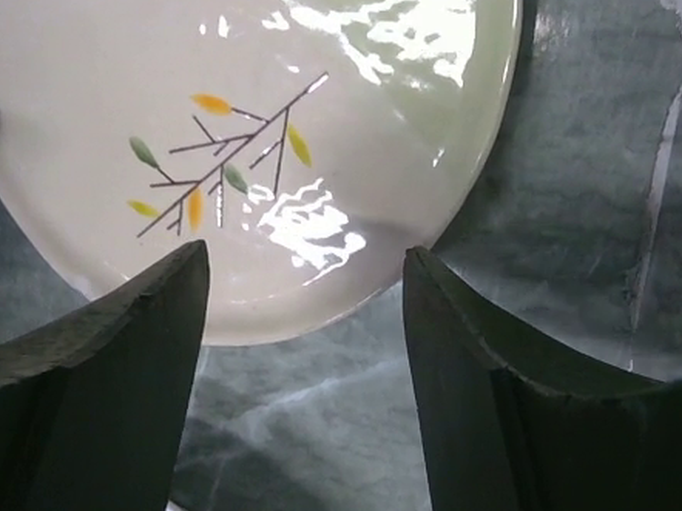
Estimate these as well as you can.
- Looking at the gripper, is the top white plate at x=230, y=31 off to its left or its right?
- Left
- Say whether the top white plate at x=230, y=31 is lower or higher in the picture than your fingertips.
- Higher
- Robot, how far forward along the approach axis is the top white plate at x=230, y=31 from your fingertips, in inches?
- 2.8 inches
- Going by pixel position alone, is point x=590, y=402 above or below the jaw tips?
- Below
